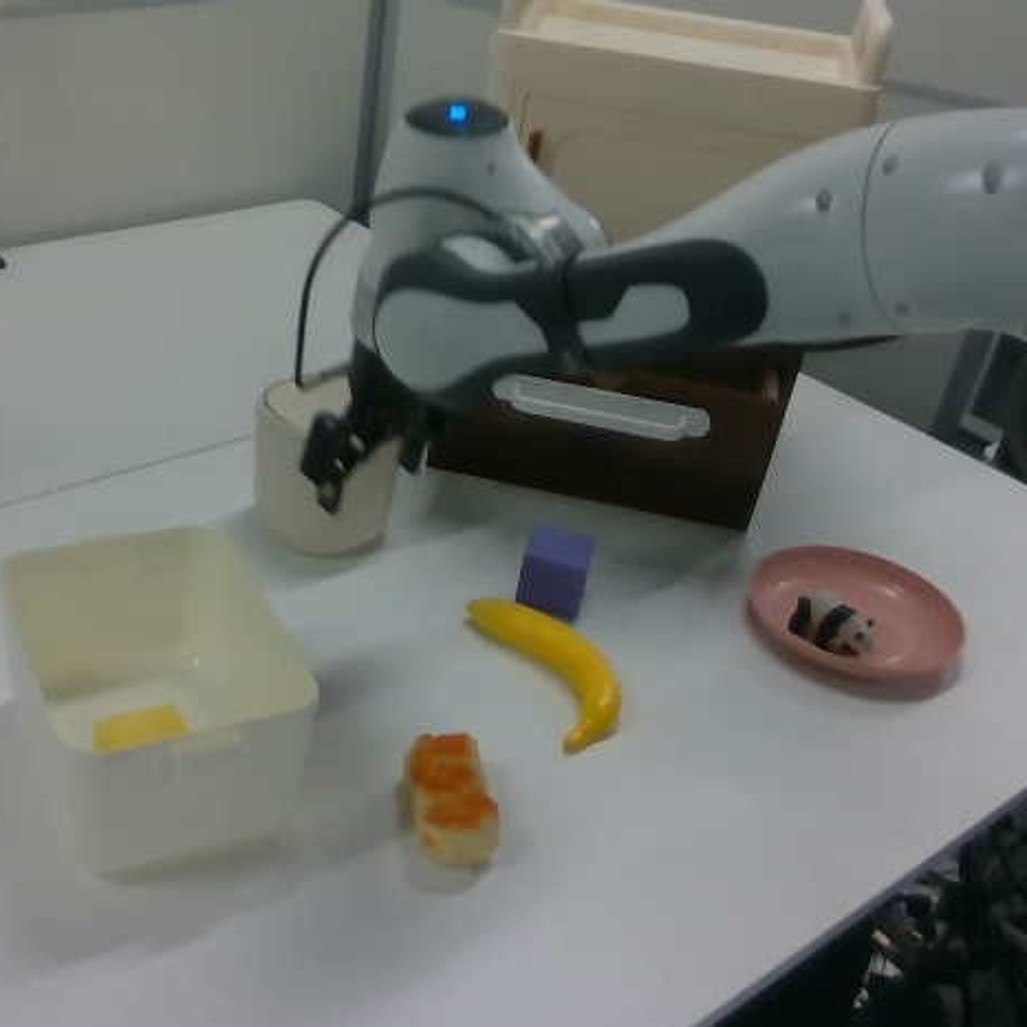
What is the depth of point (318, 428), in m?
1.02
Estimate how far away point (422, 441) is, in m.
1.12
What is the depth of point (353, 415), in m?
1.03
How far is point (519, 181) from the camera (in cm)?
86.0
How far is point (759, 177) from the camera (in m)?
0.72
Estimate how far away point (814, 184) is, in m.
0.69
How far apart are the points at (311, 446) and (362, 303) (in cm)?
12.8
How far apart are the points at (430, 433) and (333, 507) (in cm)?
10.4
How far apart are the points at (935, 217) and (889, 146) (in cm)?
5.0
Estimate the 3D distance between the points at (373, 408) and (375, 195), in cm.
17.9
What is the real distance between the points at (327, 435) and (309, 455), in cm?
3.3
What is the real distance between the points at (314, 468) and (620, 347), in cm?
35.5
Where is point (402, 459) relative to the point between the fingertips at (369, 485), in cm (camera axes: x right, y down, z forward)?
2.9, -2.3, 2.3
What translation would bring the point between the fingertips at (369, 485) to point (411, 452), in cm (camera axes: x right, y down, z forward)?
3.6, -2.8, 1.0
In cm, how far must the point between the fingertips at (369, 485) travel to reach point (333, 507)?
5.1
